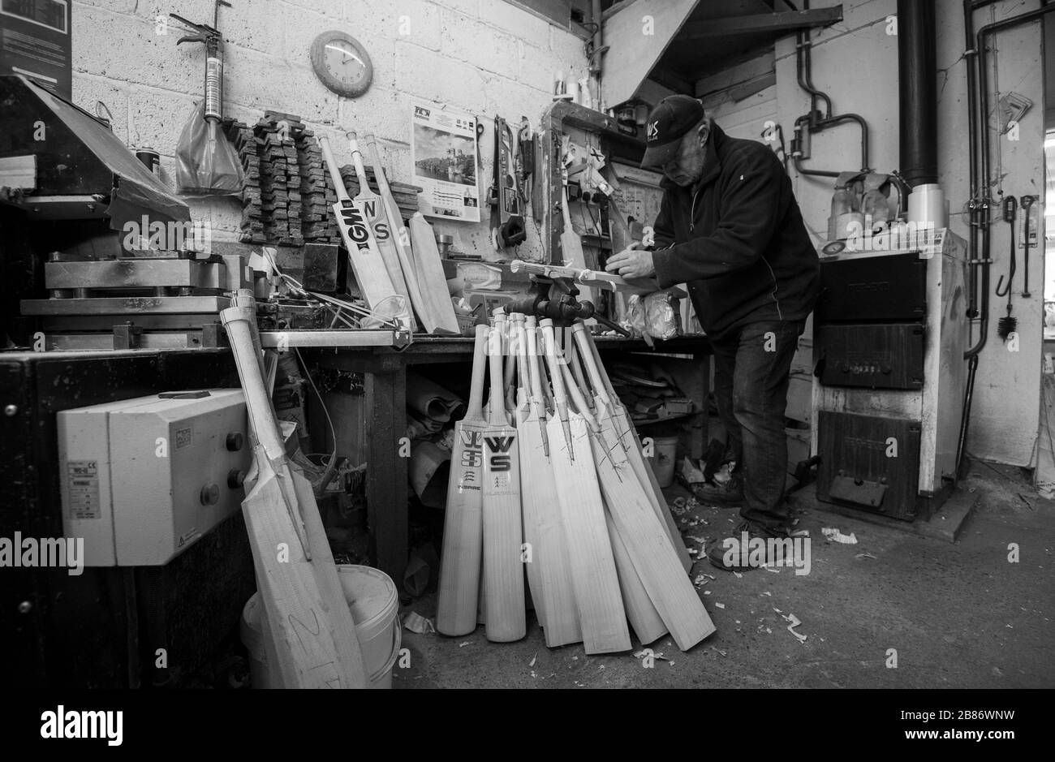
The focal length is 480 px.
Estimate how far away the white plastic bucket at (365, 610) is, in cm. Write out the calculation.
Edge pixels: (239, 626), (401, 626)
True span ≈ 35.8 cm
Apparent span = 401 − 239 = 162 px
Distance from the camera = focal length × true span ÷ apparent span = 480 × 35.8 ÷ 162 = 106.1 cm
